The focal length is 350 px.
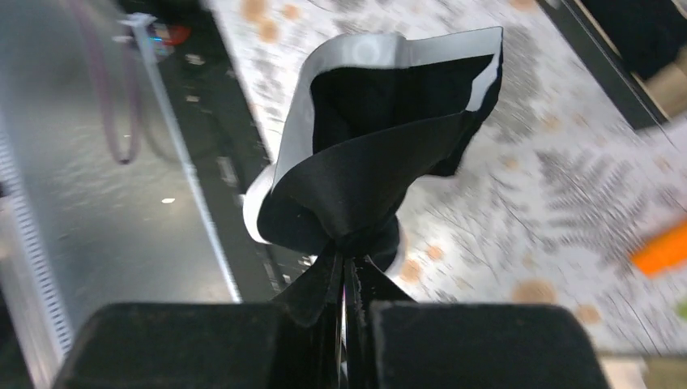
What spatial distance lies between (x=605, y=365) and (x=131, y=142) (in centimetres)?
67.9

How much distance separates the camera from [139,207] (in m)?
0.537

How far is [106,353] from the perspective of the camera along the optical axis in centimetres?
3.1

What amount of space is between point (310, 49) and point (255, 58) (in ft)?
0.263

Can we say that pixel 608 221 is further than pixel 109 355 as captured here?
Yes

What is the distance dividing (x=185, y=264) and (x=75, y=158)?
27.1cm

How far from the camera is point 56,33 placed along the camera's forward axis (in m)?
0.572

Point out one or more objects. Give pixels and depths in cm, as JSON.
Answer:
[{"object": "underwear", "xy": [381, 154], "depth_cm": 12.4}, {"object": "worktop", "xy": [526, 186], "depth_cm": 38.7}]

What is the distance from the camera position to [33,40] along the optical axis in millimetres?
588

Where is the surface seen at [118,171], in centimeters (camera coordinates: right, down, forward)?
(-36.0, -4.3, 54.7)

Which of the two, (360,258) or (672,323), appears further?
(672,323)

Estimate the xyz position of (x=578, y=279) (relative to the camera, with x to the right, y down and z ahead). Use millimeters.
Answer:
(251, 88, 377)

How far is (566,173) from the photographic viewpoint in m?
0.375

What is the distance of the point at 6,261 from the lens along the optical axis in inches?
24.76

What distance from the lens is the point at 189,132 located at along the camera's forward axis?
0.504 meters

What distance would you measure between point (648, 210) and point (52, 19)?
0.881 metres

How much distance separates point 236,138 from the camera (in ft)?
1.593

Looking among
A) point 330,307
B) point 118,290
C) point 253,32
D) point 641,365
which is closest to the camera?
point 330,307
